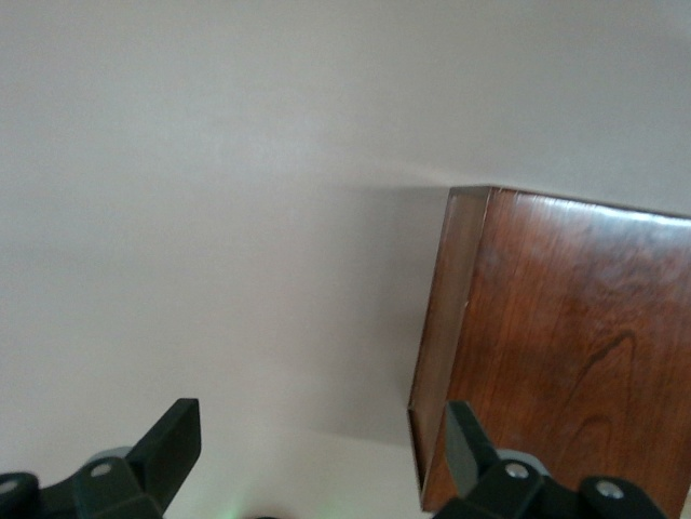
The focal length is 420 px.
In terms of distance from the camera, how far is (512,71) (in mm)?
558

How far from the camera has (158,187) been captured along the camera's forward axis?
0.62 meters

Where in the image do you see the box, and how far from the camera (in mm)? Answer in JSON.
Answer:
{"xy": [561, 346], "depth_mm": 401}

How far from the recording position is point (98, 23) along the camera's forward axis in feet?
1.91

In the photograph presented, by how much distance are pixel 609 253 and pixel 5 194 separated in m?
0.81

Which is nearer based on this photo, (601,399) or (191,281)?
(601,399)

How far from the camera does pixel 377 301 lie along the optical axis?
62.3cm

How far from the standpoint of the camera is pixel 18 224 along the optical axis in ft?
2.10

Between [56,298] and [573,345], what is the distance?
0.72 meters

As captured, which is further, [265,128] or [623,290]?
[265,128]

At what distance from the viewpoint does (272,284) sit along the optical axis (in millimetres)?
630

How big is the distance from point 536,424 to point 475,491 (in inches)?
14.64

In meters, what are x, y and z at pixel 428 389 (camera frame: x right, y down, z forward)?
(0.097, 0.154, 0.513)

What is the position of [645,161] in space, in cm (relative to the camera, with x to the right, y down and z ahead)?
(40.4, -14.0, 56.6)

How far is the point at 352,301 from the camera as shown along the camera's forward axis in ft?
2.05

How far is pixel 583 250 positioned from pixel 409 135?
11.37 inches

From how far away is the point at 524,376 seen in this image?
16.06 inches

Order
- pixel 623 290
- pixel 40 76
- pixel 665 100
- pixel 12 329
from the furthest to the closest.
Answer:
pixel 12 329 > pixel 40 76 > pixel 665 100 > pixel 623 290
